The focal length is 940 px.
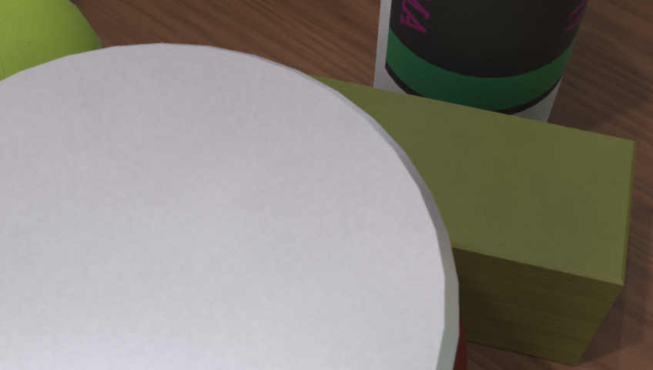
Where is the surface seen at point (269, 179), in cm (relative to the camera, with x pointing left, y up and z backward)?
(0.7, 0.1, -12.4)

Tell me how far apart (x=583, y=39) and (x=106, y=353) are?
233 millimetres

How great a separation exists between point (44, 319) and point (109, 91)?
3.5cm

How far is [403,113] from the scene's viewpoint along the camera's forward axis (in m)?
0.23

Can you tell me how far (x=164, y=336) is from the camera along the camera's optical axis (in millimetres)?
111

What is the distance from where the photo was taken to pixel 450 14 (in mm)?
221

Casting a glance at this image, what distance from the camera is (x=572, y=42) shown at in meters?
0.24

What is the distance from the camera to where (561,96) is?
0.958 feet

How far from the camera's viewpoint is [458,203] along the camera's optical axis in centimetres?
21.4

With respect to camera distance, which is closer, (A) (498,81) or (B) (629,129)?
(A) (498,81)

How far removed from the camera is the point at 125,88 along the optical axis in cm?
13.2

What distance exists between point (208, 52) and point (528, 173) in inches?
4.19

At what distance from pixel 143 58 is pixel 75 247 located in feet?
0.10

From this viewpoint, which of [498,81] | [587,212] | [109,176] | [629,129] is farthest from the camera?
[629,129]

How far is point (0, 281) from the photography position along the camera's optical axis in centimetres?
11.5

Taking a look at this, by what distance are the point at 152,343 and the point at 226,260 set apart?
0.045 ft

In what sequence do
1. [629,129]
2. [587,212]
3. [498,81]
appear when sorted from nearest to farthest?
[587,212] → [498,81] → [629,129]

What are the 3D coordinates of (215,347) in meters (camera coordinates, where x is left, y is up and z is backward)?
(0.013, -0.019, -0.111)

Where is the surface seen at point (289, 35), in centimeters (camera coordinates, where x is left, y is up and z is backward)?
(1.2, 4.8, -30.5)

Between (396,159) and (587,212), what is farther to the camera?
(587,212)

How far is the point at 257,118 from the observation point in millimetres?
129
